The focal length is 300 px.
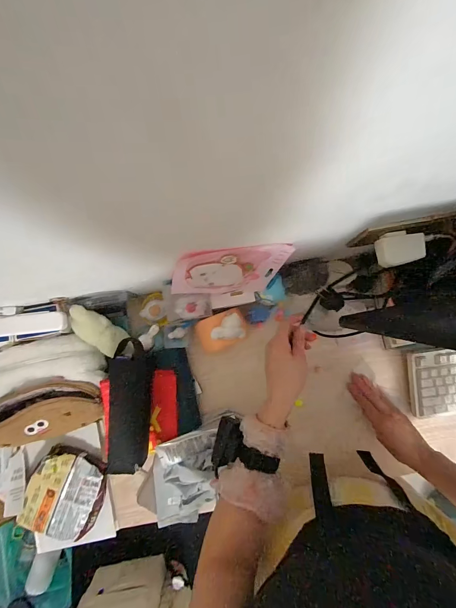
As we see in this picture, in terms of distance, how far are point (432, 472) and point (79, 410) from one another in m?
0.624

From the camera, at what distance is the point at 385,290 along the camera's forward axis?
576mm

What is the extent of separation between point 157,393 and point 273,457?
25.2 cm

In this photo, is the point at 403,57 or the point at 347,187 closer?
the point at 403,57

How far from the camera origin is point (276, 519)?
40.7 centimetres

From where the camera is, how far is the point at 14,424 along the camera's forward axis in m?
0.507

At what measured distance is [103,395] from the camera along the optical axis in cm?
55.2

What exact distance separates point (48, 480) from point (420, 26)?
1.071 m

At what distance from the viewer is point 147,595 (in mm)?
746

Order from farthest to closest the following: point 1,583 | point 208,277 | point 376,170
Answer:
1. point 1,583
2. point 376,170
3. point 208,277

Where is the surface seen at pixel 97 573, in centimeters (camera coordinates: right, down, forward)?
(-35.3, 72.7, 81.1)

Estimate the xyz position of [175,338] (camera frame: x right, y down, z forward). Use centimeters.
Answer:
(-10.1, 6.7, 57.7)

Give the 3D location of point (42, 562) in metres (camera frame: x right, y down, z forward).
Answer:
(-0.637, 0.886, 1.030)

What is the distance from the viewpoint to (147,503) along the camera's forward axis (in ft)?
1.905

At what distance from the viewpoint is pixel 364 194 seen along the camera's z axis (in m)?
0.789

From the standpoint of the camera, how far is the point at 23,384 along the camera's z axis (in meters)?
0.518

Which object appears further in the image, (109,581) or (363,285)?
(109,581)

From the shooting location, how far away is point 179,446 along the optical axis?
55.5 cm

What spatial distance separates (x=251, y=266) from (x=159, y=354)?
0.247 metres

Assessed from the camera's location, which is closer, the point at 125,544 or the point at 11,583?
the point at 125,544

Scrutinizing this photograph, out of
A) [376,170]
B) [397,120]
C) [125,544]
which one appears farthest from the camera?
[125,544]

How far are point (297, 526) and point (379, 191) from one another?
2.445 ft

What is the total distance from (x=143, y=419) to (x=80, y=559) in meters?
0.654
